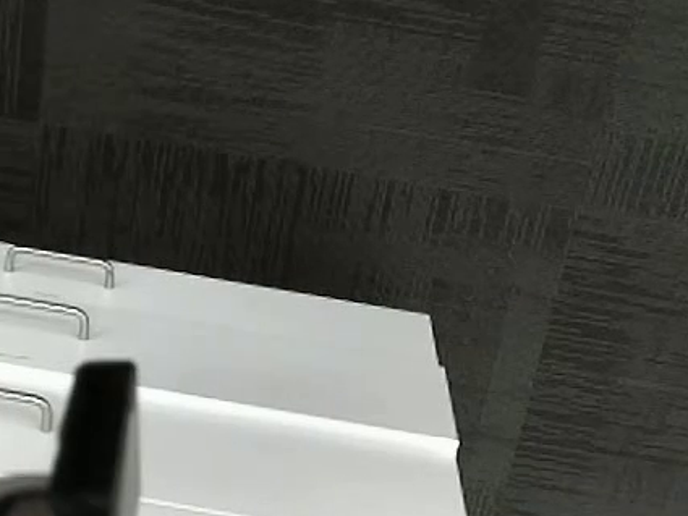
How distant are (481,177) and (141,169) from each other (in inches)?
15.26

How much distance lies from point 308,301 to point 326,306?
0.022 metres

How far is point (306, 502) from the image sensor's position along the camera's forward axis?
0.895 meters

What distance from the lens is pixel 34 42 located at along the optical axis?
1295 millimetres

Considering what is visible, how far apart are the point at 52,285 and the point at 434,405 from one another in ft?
1.290

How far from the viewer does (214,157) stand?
1.350 meters

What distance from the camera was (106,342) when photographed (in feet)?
3.515

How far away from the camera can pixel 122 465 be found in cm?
12.9

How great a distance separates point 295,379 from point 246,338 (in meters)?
0.085

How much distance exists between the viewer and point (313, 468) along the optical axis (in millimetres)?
947

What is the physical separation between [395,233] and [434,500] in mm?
501

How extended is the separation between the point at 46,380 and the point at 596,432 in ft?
2.526

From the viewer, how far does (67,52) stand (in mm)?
1299

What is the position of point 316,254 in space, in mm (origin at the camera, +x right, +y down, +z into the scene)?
(-34, -4, 1396)

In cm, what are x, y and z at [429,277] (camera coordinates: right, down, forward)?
(9.9, 2.3, 141.1)

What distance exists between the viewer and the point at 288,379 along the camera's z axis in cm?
108.0

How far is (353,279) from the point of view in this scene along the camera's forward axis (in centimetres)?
140.8

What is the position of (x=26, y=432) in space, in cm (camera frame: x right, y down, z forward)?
(-24.7, 13.6, 90.2)
